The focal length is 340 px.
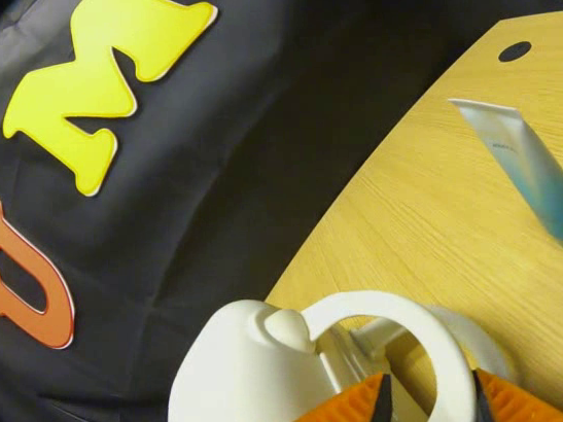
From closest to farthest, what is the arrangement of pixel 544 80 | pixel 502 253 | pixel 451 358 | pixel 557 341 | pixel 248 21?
1. pixel 451 358
2. pixel 557 341
3. pixel 502 253
4. pixel 544 80
5. pixel 248 21

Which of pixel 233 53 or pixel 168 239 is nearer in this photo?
pixel 233 53

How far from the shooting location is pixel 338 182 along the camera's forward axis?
500 millimetres

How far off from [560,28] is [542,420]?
21.55 inches

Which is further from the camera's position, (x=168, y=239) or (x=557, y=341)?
(x=168, y=239)

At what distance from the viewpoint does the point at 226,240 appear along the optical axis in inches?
20.38

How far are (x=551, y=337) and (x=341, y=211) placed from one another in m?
0.36

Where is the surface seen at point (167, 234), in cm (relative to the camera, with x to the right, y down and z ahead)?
(-19.0, 3.6, 50.9)

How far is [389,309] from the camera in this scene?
0.462ft

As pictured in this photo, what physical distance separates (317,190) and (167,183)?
23.7 centimetres

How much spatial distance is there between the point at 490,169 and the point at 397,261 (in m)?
0.15

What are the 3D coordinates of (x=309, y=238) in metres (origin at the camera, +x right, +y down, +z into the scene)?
(0.045, 0.050, 0.528)

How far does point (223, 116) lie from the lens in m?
0.45

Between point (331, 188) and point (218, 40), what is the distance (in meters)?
0.32

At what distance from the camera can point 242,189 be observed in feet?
1.61

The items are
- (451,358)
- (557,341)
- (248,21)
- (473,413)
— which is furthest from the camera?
(248,21)

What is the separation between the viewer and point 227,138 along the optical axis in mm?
463

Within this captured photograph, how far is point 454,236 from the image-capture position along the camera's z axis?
0.28 m

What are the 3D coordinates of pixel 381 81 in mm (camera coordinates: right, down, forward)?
(130, -222, 442)

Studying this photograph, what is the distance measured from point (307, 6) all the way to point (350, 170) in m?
0.30

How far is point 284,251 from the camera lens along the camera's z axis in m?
0.54

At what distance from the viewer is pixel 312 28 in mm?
410

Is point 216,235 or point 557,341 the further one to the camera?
point 216,235
